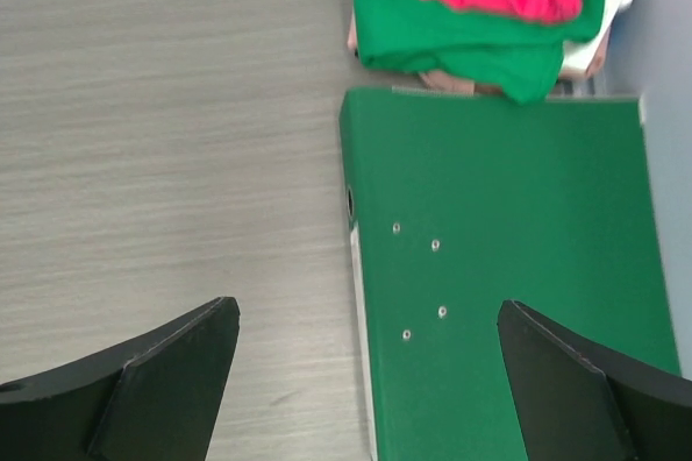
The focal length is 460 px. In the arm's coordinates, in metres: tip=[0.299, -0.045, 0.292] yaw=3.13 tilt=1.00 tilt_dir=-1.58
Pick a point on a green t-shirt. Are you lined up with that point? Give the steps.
Green t-shirt: pixel (407, 34)
Spot straight below the gripper: (372, 305)
Offset right in the picture ≈ 0.028 m
Offset up in the picture ≈ 0.212 m
Picture right, in the arm's axes = (cos(yaw), sin(yaw)) = (cos(3.13), sin(3.13)) = (-1.000, 0.012)
Picture up, in the arm's axes = (-sin(yaw), cos(yaw)) = (-0.012, -1.000)
Move = offset right · picture right + offset up · picture up = 0.028 · (-1.000, 0.012) + 0.212 · (-0.012, -1.000) = (-0.031, -0.212) m
New position = tip + move = (0.299, -0.045) + (-0.031, -0.212) = (0.268, -0.257) m
Length of the move = √((-0.031)² + (-0.212)²) = 0.214 m
Lined up (within 0.02 m)? 0.214 ≥ 0.02, so no
